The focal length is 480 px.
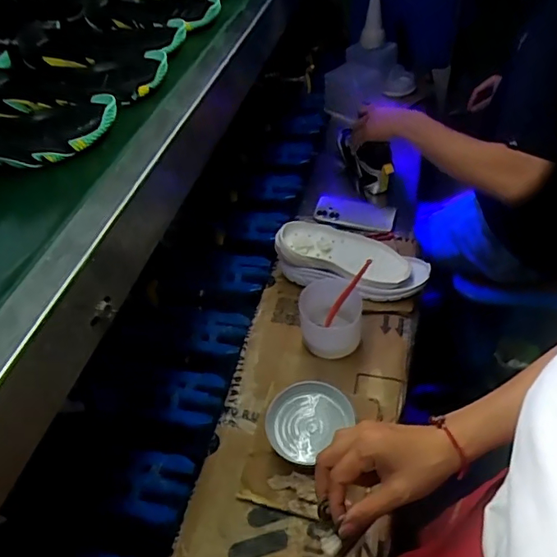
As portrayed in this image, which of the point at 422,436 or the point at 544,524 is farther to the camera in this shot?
the point at 422,436

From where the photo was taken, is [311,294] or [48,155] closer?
[48,155]

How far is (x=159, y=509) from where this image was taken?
2.192ft

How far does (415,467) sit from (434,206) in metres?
0.883

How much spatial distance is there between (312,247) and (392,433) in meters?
0.458

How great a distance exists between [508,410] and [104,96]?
1.739 feet

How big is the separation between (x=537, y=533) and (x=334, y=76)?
112.6 centimetres

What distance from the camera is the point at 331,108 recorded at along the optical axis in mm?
1249

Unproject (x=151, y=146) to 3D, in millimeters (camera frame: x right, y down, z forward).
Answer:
(-133, -139, 510)

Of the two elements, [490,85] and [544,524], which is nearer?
[544,524]

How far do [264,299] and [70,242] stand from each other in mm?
477

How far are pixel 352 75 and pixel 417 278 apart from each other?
638 mm

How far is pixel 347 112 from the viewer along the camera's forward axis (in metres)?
1.285

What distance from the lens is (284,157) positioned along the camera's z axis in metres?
1.214

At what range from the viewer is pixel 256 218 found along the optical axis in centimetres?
108.5

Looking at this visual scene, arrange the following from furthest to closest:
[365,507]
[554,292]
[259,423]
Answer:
1. [554,292]
2. [259,423]
3. [365,507]

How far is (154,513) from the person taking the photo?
66.6 centimetres

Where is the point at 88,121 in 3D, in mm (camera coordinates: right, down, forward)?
(-216, -179, 552)

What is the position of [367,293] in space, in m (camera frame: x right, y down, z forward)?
(0.148, 0.025, 0.806)

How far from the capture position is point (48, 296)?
384mm

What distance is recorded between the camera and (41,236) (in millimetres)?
462

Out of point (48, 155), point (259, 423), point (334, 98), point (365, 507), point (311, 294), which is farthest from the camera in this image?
point (334, 98)

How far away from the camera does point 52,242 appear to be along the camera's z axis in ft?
1.401
